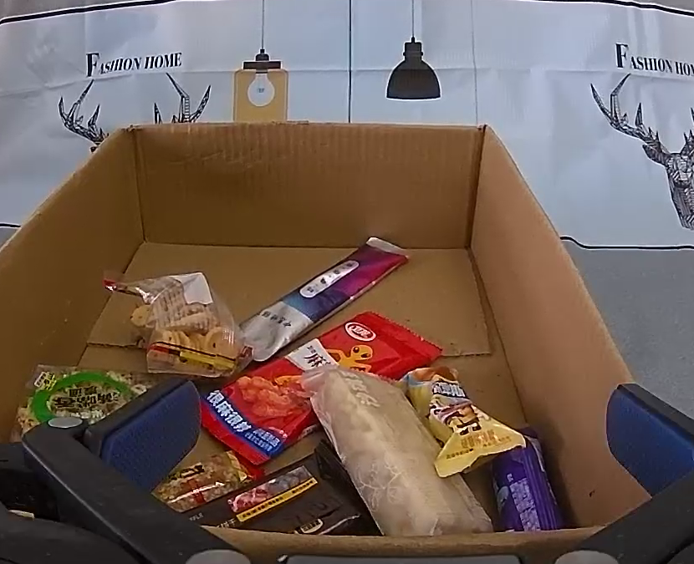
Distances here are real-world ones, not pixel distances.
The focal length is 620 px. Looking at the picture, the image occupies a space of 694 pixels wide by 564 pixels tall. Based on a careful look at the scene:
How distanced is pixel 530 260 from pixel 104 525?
295 millimetres

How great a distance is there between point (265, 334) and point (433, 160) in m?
0.184

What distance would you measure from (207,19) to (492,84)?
33.0cm

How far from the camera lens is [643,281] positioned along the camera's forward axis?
0.495 meters

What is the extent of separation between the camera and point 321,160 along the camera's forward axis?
1.521ft

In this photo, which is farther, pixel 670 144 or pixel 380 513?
pixel 670 144

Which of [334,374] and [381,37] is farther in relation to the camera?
[381,37]

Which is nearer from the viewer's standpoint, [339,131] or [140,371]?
[140,371]

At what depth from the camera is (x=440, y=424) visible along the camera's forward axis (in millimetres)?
292

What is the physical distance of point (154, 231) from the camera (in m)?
0.505

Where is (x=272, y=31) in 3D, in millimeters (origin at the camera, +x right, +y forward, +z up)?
(-87, 658, 277)

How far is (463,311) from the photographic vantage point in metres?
0.426

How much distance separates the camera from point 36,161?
666 millimetres

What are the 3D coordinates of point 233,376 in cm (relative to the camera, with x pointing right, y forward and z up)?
(-6.6, 35.9, -5.5)

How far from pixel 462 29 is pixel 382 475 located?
0.538 metres

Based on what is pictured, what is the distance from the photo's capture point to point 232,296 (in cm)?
44.7

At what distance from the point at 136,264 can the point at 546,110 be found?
0.451 metres

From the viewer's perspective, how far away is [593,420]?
0.760ft

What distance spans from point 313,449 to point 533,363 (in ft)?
0.405

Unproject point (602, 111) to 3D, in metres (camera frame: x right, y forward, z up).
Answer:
(0.282, 0.637, 0.188)

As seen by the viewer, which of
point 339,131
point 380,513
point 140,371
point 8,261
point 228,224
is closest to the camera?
point 380,513

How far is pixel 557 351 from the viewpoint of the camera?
0.932 feet

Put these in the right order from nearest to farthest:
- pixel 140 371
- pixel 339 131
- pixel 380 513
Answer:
pixel 380 513 → pixel 140 371 → pixel 339 131
